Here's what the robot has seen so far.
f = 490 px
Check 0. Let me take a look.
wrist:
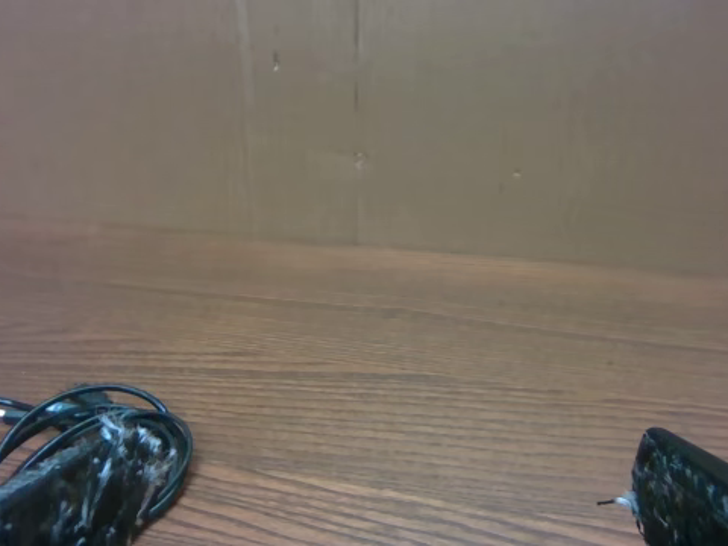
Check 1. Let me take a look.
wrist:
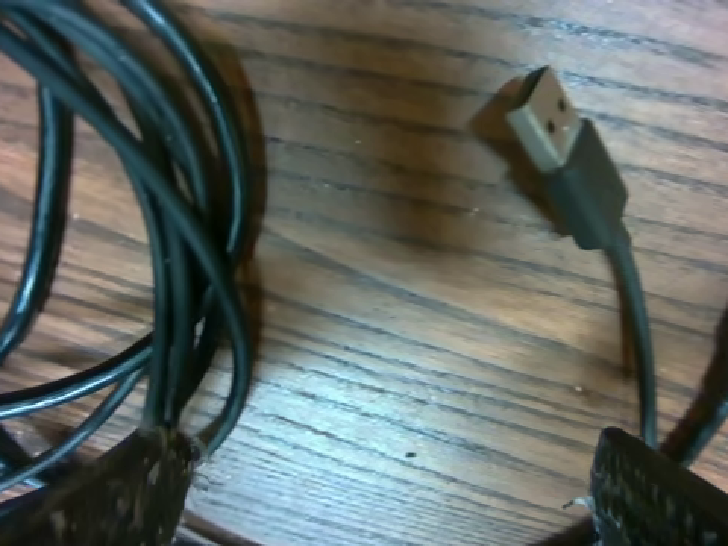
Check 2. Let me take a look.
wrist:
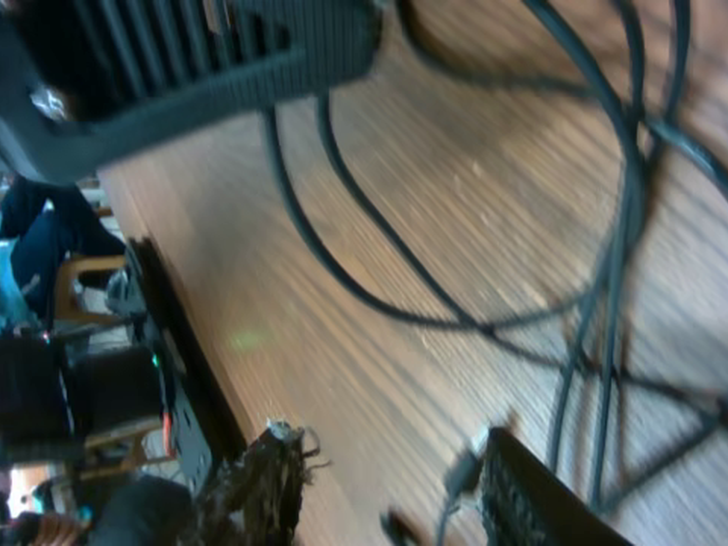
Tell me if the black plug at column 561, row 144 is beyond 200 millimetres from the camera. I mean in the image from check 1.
No
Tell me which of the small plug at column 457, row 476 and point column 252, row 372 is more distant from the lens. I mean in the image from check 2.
Point column 252, row 372 is more distant.
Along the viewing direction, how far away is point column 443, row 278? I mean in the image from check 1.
The depth is 102 millimetres.
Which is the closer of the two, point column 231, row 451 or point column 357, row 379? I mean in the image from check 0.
Point column 231, row 451 sits closer.
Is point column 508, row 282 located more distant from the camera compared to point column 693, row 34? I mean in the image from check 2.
Yes
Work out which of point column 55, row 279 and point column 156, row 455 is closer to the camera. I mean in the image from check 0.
Point column 156, row 455 is closer.
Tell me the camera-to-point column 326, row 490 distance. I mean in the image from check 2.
Looks like 301 millimetres.
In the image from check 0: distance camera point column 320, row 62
562 millimetres.
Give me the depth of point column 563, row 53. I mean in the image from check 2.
159 millimetres, roughly.
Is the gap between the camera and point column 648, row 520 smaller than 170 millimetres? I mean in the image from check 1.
Yes
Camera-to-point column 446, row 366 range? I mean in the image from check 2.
214 millimetres.
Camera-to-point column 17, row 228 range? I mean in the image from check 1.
About 111 millimetres.
